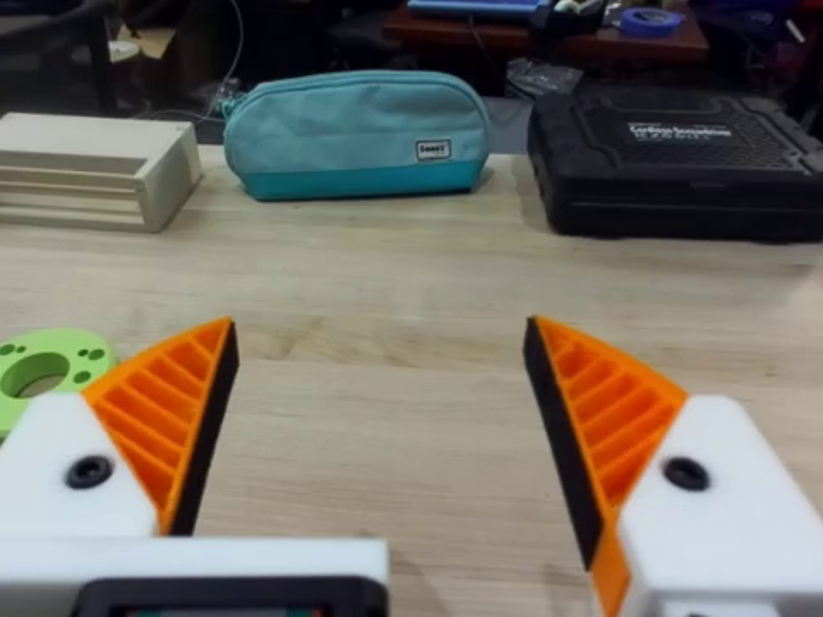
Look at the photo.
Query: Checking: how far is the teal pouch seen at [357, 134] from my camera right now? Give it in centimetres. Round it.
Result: 55 cm.
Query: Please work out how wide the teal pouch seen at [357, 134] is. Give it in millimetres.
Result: 106 mm.
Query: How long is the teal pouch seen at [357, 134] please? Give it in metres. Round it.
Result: 0.23 m.
